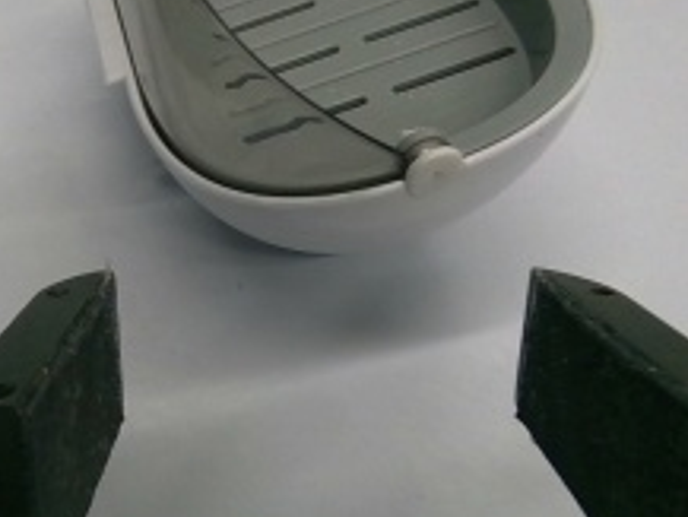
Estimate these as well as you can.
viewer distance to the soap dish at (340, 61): 0.15 m
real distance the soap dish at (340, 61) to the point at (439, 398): 0.07 m
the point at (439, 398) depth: 0.14 m
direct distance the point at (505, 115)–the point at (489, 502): 0.07 m
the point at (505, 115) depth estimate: 0.12 m
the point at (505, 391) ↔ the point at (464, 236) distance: 0.04 m
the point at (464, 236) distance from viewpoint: 0.17 m
